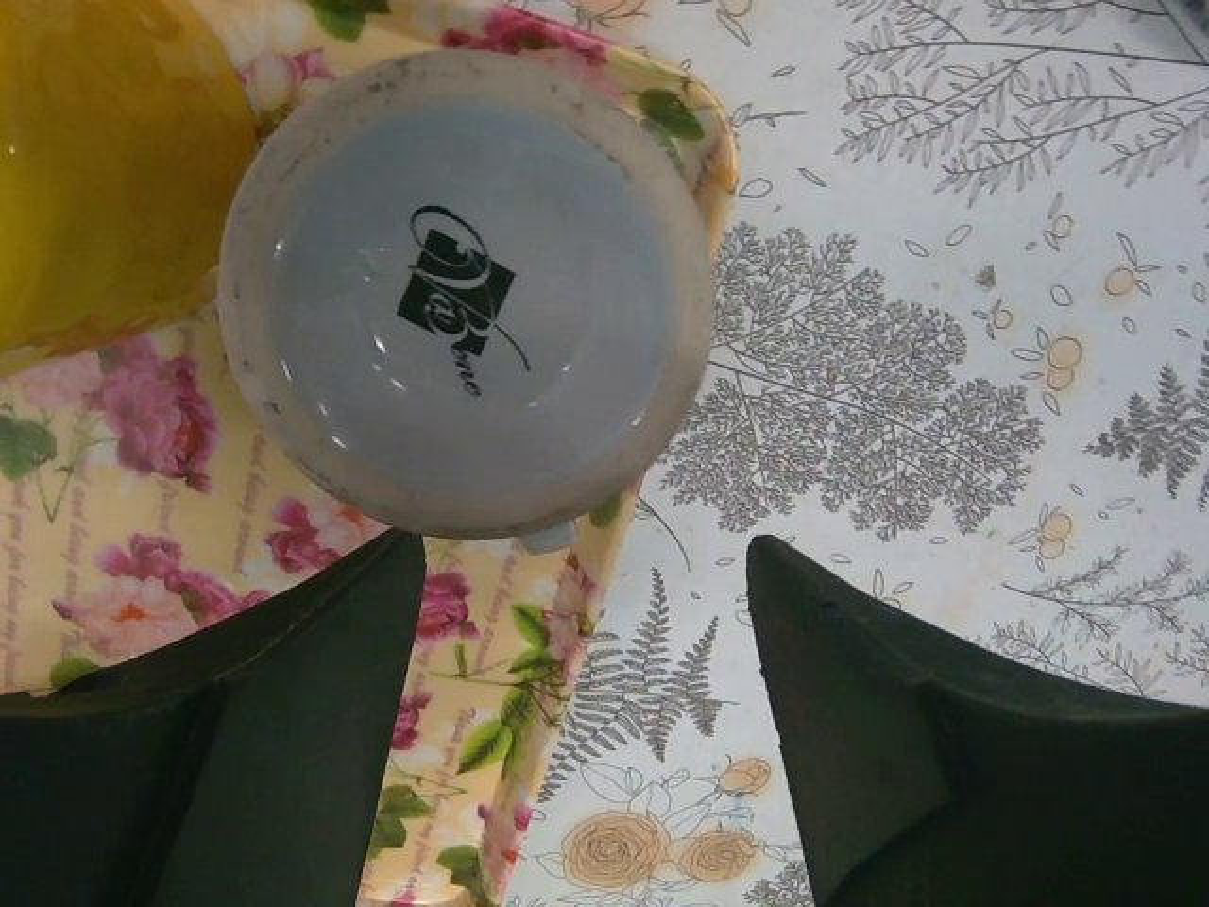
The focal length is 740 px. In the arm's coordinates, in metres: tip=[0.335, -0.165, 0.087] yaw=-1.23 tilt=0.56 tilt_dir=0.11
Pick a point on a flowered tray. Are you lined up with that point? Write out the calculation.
Flowered tray: pixel (157, 514)
Going straight down, the gripper lands at: (553, 448)
Gap right in the image: about -0.109 m
Gap up in the image: about -0.015 m
Image right, in the arm's axes = (cos(yaw), sin(yaw)) = (cos(-1.23), sin(-1.23)) = (0.334, -0.942)
Image up, in the arm's axes = (-sin(yaw), cos(yaw)) = (0.942, 0.334)
Move = gap right * image right + gap up * image up = -0.109 * (0.334, -0.942) + (-0.015) * (0.942, 0.334) = (-0.051, 0.098) m
Target = tip + move = (0.335, -0.165) + (-0.051, 0.098) = (0.284, -0.067) m
Length of the move = sqrt((-0.051)^2 + 0.098^2) = 0.110 m
Lined up (within 0.02 m)? 0.110 >= 0.02, so no
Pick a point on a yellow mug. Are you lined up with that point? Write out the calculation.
Yellow mug: pixel (127, 127)
Going straight down, the gripper lands at: (553, 448)
Gap right in the image: about -0.073 m
Gap up in the image: about 0.077 m
Image right, in the arm's axes = (cos(yaw), sin(yaw)) = (cos(-1.23), sin(-1.23)) = (0.334, -0.942)
Image up, in the arm's axes = (-sin(yaw), cos(yaw)) = (0.942, 0.334)
Move = gap right * image right + gap up * image up = -0.073 * (0.334, -0.942) + 0.077 * (0.942, 0.334) = (0.048, 0.094) m
Target = tip + move = (0.335, -0.165) + (0.048, 0.094) = (0.383, -0.071) m
Length of the move = sqrt(0.048^2 + 0.094^2) = 0.106 m
Lined up (within 0.02 m)? 0.106 >= 0.02, so no
